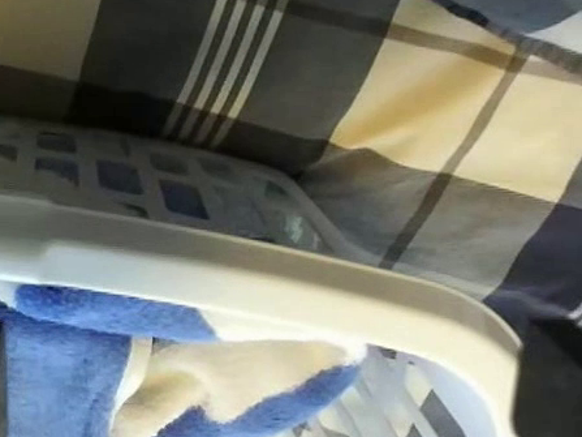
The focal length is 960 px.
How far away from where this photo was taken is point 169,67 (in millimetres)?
534

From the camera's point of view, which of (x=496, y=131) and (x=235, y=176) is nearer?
(x=235, y=176)

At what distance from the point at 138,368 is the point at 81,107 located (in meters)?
0.19

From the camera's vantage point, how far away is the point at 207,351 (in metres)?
0.45

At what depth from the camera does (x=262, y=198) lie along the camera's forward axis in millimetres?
524

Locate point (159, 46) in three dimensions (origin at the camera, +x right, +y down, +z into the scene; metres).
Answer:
(-0.072, -0.095, 0.526)

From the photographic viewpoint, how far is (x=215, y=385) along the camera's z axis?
0.46 metres

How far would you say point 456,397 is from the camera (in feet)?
1.46

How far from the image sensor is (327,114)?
572 mm

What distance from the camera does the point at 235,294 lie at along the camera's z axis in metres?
0.36

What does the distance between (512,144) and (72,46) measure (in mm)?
268

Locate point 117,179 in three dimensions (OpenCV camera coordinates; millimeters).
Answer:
(-87, -20, 478)

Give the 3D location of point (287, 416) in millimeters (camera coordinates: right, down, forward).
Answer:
(-3, 100, 493)

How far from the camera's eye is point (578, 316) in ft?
2.31

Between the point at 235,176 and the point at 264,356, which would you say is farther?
the point at 235,176

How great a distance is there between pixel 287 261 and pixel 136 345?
8.0 cm

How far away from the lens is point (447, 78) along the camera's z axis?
0.57 m

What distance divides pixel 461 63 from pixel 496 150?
67 millimetres

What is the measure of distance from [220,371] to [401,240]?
215mm

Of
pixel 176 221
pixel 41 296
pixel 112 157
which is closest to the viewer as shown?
pixel 41 296

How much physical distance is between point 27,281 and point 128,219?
4.5 cm

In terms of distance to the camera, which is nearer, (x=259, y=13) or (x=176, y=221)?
(x=176, y=221)

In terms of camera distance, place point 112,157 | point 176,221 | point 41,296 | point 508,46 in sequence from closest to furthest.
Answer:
1. point 41,296
2. point 176,221
3. point 112,157
4. point 508,46
